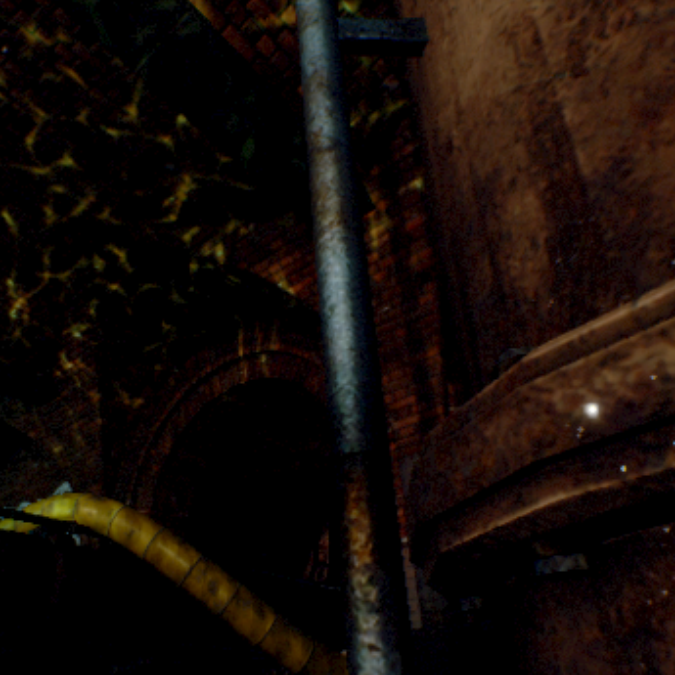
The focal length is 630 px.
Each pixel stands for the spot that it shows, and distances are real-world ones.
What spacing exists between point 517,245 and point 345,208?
320 millimetres

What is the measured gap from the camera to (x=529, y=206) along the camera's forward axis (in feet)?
3.83

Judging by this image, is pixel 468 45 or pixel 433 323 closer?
pixel 468 45

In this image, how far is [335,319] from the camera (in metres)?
1.14

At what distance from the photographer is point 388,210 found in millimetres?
6031

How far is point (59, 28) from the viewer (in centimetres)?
453

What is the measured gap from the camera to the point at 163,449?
26.8 ft

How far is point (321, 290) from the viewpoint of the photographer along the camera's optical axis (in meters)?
1.20

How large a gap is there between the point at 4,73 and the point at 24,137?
65 centimetres

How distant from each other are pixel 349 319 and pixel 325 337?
51 millimetres

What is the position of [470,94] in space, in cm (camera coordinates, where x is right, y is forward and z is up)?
(25, 141, 46)

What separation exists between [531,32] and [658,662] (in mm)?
1058

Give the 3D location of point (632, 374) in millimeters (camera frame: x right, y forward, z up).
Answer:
(317, 757, -50)

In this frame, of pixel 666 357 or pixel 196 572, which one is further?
pixel 196 572

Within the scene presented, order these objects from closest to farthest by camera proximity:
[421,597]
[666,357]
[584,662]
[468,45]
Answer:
1. [666,357]
2. [584,662]
3. [468,45]
4. [421,597]

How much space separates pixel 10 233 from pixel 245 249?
245 cm

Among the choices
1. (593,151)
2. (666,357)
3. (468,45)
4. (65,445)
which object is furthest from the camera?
(65,445)

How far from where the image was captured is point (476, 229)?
4.26 ft

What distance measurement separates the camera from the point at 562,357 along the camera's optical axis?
85 cm

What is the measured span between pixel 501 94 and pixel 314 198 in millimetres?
375

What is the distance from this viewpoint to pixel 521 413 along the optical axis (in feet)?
2.75

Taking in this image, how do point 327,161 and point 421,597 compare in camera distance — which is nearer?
point 327,161

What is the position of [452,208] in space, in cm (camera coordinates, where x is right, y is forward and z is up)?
(22, 140, 25)
